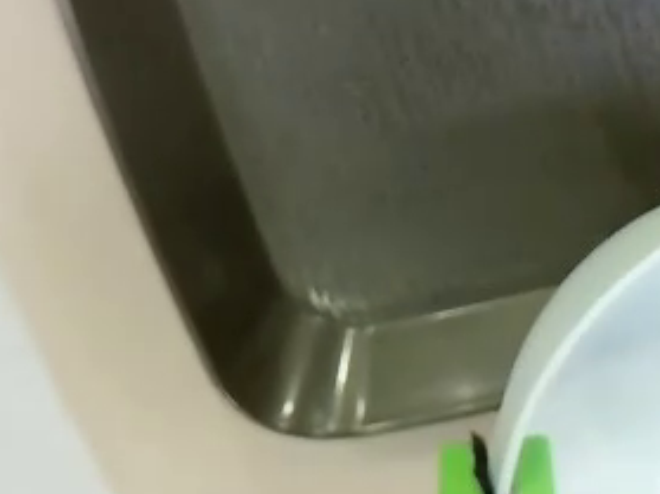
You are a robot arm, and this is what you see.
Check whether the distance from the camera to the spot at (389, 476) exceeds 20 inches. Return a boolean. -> false
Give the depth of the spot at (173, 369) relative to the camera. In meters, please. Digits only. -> 0.253
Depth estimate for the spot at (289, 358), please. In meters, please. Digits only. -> 0.234
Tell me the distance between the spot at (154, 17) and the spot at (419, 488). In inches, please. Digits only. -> 6.3
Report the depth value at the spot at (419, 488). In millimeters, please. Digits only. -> 262
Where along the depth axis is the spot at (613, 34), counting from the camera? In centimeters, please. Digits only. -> 19.1
